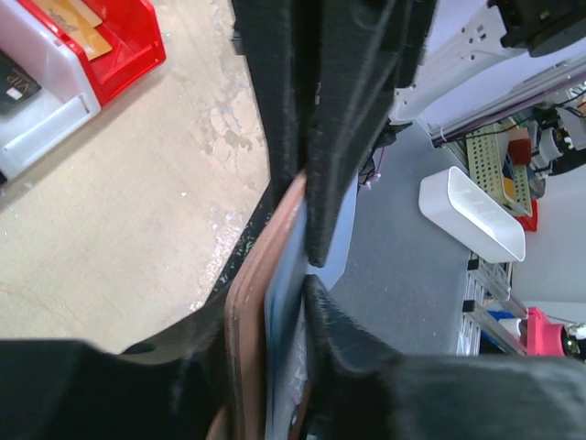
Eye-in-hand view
Q: If the arm was aimed at the black card seen at (16,86) but stopped at the leather seen at (244,302), on which side of its target did it miss, right or left?
A: right
Q: Cropping in from just one edge, from which edge, bottom or top, would the black card seen at (16,86) survive longer than the leather seen at (244,302)?
A: bottom
Q: If you index the photo as a matrix with rows counted from the top, does the black card seen at (16,86) sit in a later row than the leather seen at (244,302)?
A: no
Q: Does a push to the left in the image carry the leather seen at (244,302) toward or away from the black card seen at (16,86)?
A: toward
